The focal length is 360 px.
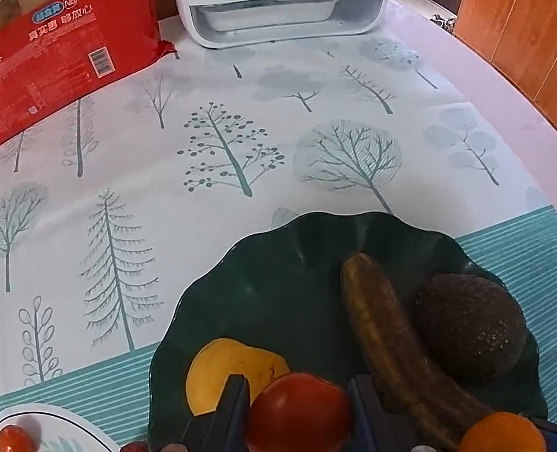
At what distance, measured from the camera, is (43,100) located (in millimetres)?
352

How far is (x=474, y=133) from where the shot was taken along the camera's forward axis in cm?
32.7

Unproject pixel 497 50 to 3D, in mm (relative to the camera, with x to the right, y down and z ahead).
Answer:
(1154, -1033, 1547)

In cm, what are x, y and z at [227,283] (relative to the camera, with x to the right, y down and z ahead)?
(-3.2, 3.5, 21.8)

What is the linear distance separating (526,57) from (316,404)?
79.78 inches

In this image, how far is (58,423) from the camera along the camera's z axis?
0.619ft

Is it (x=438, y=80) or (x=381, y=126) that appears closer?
(x=381, y=126)

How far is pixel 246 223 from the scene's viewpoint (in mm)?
268

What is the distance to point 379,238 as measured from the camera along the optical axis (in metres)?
0.232

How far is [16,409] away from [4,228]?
179 millimetres

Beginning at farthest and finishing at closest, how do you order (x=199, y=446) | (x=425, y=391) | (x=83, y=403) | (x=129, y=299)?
(x=129, y=299) → (x=83, y=403) → (x=425, y=391) → (x=199, y=446)

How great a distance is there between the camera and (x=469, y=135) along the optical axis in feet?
1.063

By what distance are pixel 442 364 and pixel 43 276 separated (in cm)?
30.0

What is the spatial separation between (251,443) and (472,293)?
0.464 ft

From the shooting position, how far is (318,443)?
0.309 feet

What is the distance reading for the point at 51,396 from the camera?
0.653ft

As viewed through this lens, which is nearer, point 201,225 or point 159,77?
point 201,225

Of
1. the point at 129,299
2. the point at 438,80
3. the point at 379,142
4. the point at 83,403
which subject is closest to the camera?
the point at 83,403

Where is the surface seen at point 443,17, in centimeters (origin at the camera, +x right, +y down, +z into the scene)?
(115.3, -160.5, 213.3)

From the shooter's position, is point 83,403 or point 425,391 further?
point 83,403

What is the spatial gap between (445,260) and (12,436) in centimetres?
32.3

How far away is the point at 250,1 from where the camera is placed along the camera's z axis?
36.3 centimetres

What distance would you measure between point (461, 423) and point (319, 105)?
0.980 ft
